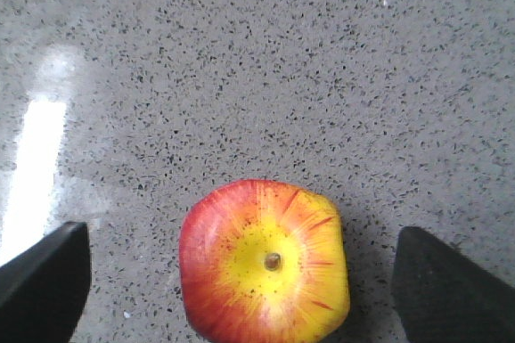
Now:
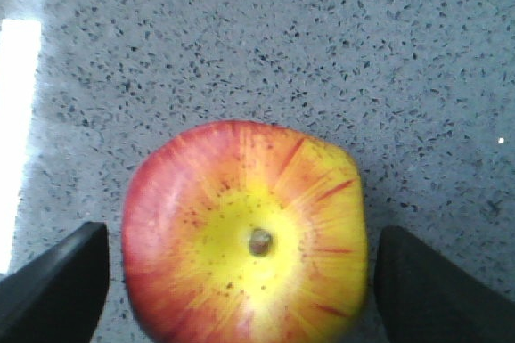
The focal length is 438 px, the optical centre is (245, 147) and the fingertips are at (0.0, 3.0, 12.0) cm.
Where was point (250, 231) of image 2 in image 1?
[265, 255]
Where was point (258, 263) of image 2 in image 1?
[271, 276]
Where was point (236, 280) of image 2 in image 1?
[257, 287]
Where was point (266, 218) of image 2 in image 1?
[276, 244]
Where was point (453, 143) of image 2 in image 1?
[419, 198]
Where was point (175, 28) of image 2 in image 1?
[206, 116]
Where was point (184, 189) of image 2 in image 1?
[221, 224]
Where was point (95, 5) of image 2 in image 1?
[148, 102]
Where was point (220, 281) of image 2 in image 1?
[246, 287]
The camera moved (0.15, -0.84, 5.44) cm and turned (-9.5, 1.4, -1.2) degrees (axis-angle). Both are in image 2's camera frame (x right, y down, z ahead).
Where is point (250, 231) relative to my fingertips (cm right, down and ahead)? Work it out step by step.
In image 1: (265, 255)
Lens distortion: small
Corrected for the turn = (265, 255) rotated by (9.5, -1.4, 1.2) degrees = (252, 181)
Shift in y = 181 − 231 = -50 px
Pixels from centre = 181 − 147 = 34 px
Depth = (focal length × move down − pixels from centre × move ahead) ÷ shift = (438 × (-0.84) − 34 × 5.44) ÷ (-50) = (-367.92 − 184.96) ÷ (-50) = -552.88 ÷ (-50) = 11.1 cm
Right of the camera = (x − centre x) × depth ÷ focal length = (250 − 245) × 11.1 ÷ 438 = 0.1 cm
Down from the camera = (y − centre y) × depth ÷ focal length = (231 − 147) × 11.1 ÷ 438 = 2.1 cm
From the fingertips = (right, down, depth) − fingertips = (0.1, 2.1, 11.1) − (0.0, 3.0, 12.0) = (0.1, -0.9, -0.9) cm
Between the fingers? maybe
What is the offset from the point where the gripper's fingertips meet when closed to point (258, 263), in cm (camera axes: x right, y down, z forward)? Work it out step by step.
In image 1: (271, 276)
Lens distortion: small
Corrected for the turn = (271, 276) rotated by (9.5, -1.4, 1.2) degrees = (258, 200)
Shift in y = 200 − 263 = -63 px
Pixels from centre = 200 − 147 = 53 px
Depth = (focal length × move down − pixels from centre × move ahead) ÷ shift = (438 × (-0.84) − 53 × 5.44) ÷ (-63) = (-367.92 − 288.32) ÷ (-63) = -656.24 ÷ (-63) = 10.4 cm
Right of the camera = (x − centre x) × depth ÷ focal length = (258 − 245) × 10.4 ÷ 438 = 0.3 cm
Down from the camera = (y − centre y) × depth ÷ focal length = (263 − 147) × 10.4 ÷ 438 = 2.8 cm
From the fingertips = (right, down, depth) − fingertips = (0.3, 2.8, 10.4) − (0.0, 3.0, 12.0) = (0.3, -0.2, -1.6) cm
Between the fingers? yes
